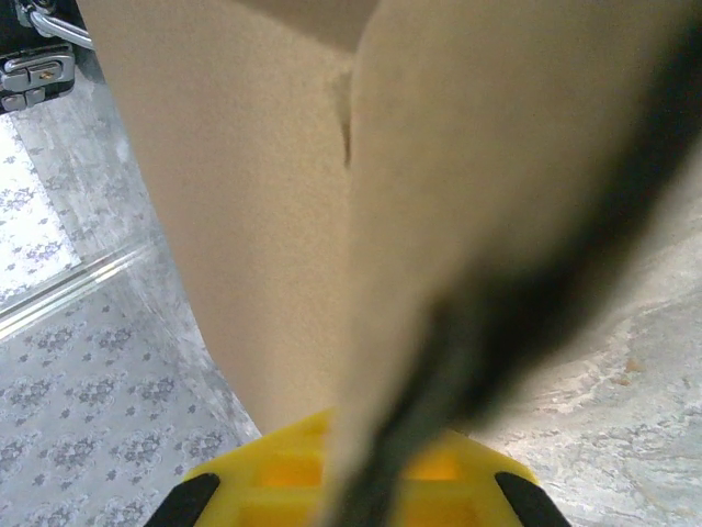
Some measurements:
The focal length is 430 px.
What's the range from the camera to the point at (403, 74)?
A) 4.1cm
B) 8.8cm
B
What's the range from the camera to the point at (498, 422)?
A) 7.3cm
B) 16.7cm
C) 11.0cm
B
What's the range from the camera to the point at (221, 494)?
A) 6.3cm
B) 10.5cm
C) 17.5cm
A
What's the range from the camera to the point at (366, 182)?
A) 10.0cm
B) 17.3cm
A
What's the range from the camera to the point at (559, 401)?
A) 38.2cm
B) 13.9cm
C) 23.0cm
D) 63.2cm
B
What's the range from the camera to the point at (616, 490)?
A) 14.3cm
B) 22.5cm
A
